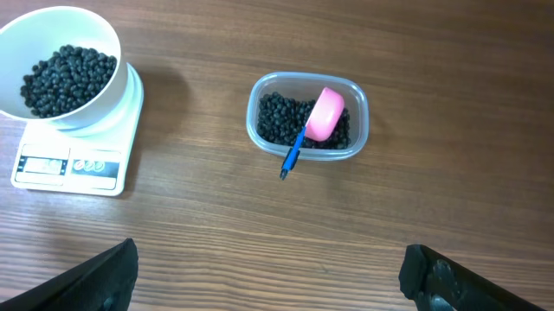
[request] At what distance from the camera does the surface at x=123, y=111 appear? Roughly is fine.
[reply] Maybe 40 cm.
[request] Report the depth value at the surface at x=341, y=64. Roughly is fine.
[reply] Around 48 cm.
[request] What's the z-distance of the surface at x=185, y=245 from the camera? Roughly is fine.
[reply] Around 39 cm.
[request] Let me know the depth of the surface at x=325, y=127. Roughly is fine.
[reply] Its depth is about 37 cm.
[request] Say the depth of the surface at x=91, y=206. Roughly is fine.
[reply] Roughly 40 cm.
[request] Report the depth value at the surface at x=157, y=169. Roughly is fine.
[reply] Roughly 42 cm.
[request] What distance separates the surface at x=177, y=143 from the camera? Roughly is fine.
[reply] The surface at x=177, y=143 sits about 43 cm away.
